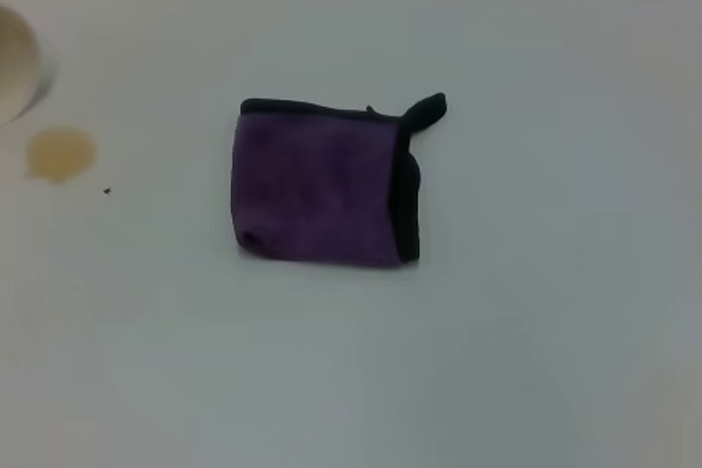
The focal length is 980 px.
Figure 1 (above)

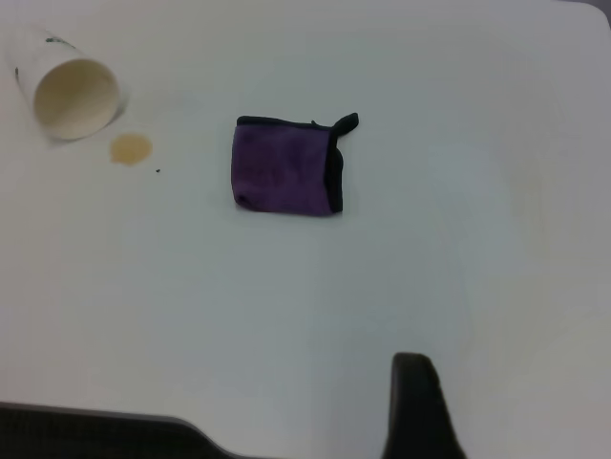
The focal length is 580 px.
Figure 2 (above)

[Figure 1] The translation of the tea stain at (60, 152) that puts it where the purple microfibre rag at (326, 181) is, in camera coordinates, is 164 mm to the right, 21 mm down and 33 mm back.
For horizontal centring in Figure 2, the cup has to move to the right.
